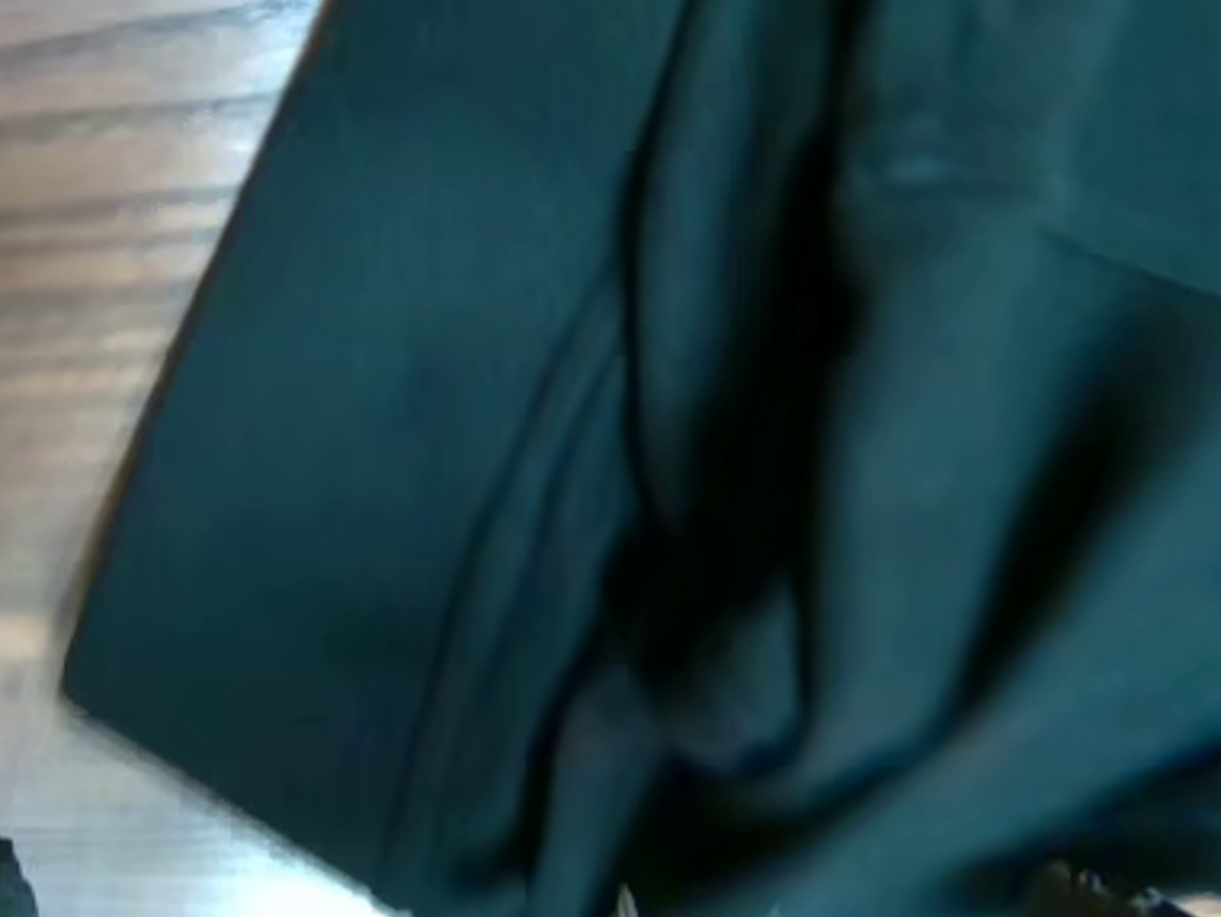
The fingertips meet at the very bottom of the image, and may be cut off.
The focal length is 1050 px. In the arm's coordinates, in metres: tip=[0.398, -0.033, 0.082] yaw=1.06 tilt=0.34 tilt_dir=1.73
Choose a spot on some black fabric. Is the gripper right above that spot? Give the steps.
Black fabric: pixel (786, 456)
Where the gripper would land: (396, 623)
Error right in the image: about 0.054 m
Error up in the image: about 0.029 m
Image right, in the arm's axes = (cos(yaw), sin(yaw)) = (cos(1.06), sin(1.06)) = (0.489, 0.872)
Image up, in the arm's axes = (-sin(yaw), cos(yaw)) = (-0.872, 0.489)
Move = error right * image right + error up * image up = 0.054 * (0.489, 0.872) + 0.029 * (-0.872, 0.489) = (0.001, 0.061) m
Goal = tip + move = (0.398, -0.033) + (0.001, 0.061) = (0.399, 0.028) m
Distance to move = sqrt(0.001^2 + 0.061^2) = 0.061 m
Lined up (within 0.02 m)? 0.061 >= 0.02, so no
